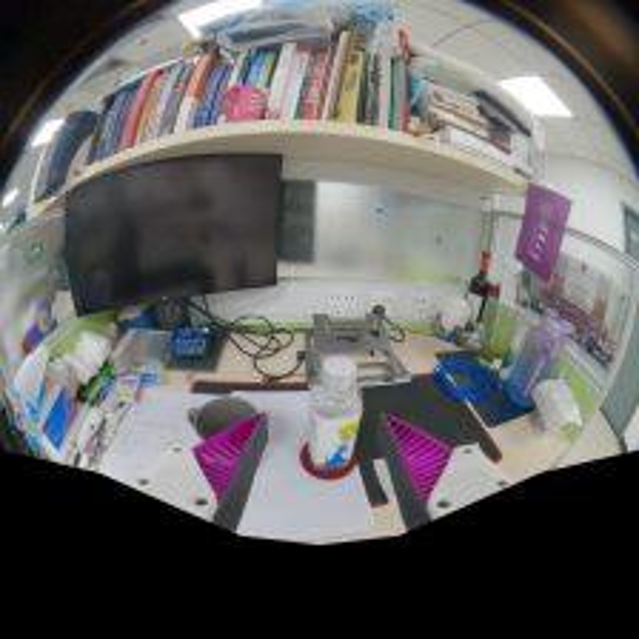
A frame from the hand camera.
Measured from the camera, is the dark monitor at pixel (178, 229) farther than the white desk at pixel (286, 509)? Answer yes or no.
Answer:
yes
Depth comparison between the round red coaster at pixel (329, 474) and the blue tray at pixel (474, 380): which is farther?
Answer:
the blue tray
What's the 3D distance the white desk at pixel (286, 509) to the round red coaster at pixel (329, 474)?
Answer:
about 0.085 meters
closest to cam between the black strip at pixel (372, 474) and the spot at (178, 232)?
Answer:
the black strip at pixel (372, 474)
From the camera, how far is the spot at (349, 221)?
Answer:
about 0.610 meters
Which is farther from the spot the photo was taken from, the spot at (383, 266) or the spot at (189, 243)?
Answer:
the spot at (383, 266)
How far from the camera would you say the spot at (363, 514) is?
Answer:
about 0.251 meters
